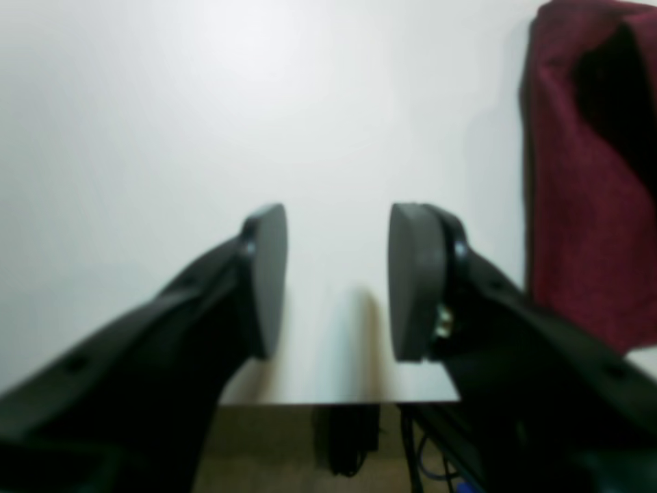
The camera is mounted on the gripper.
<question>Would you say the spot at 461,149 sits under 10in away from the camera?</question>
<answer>Yes</answer>
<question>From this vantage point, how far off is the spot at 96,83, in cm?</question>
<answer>~13.7cm</answer>
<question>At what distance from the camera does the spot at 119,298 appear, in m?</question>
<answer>~0.140m</answer>
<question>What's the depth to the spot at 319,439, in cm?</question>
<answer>~88.4cm</answer>
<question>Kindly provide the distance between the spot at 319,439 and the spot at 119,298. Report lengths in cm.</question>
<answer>~86.7cm</answer>
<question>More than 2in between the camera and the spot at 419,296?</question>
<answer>Yes</answer>
